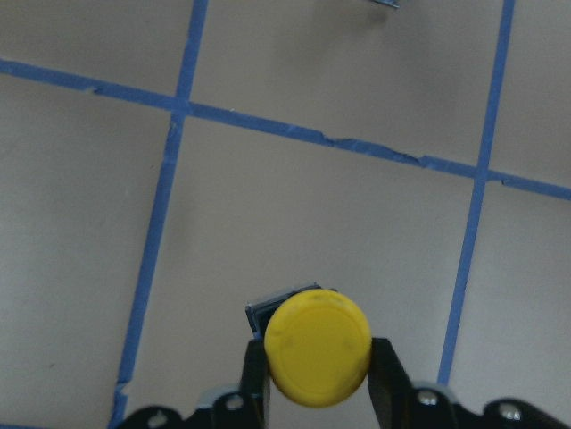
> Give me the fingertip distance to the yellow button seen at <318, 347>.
0.8 in
